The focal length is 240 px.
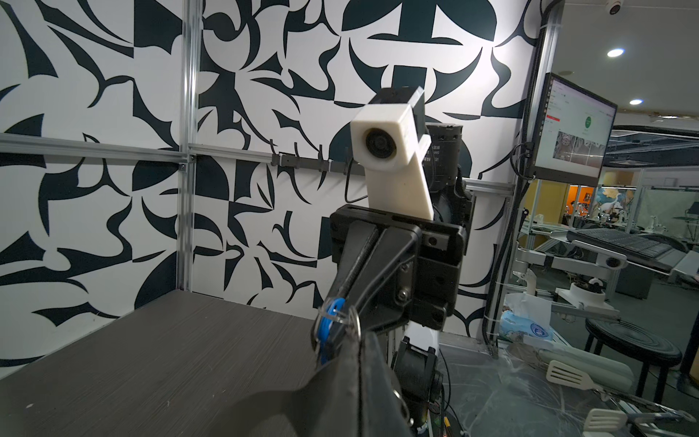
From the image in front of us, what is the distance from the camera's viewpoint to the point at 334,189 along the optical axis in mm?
769

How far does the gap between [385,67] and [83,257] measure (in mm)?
897

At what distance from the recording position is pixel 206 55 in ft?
2.57

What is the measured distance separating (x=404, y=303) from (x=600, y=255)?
72.3 centimetres

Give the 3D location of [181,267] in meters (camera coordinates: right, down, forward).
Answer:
(-0.618, 0.192, 0.850)

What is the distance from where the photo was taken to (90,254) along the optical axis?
0.60m

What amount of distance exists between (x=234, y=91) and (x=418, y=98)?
825 mm

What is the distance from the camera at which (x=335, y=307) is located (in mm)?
125

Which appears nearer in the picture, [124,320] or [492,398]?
[492,398]

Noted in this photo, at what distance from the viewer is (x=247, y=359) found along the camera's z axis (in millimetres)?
569

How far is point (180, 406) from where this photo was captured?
0.44 m

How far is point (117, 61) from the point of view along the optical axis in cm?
59.8

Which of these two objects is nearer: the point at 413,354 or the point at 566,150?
the point at 413,354

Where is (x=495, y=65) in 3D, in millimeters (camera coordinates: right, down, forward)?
(371, -364, 664)

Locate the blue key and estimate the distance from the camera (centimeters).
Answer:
(327, 329), 11.7 centimeters

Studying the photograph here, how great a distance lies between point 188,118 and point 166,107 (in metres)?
0.07

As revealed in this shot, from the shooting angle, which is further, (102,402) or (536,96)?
(536,96)

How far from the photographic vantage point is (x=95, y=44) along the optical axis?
1.811 feet
